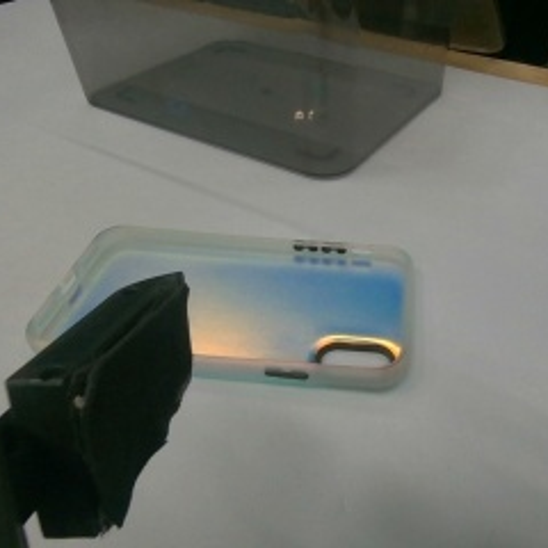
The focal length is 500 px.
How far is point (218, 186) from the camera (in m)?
0.28
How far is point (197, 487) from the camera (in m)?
0.15
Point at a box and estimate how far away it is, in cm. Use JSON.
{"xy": [288, 81], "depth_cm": 25.3}
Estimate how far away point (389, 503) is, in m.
0.15
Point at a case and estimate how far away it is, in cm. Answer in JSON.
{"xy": [297, 302], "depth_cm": 21.2}
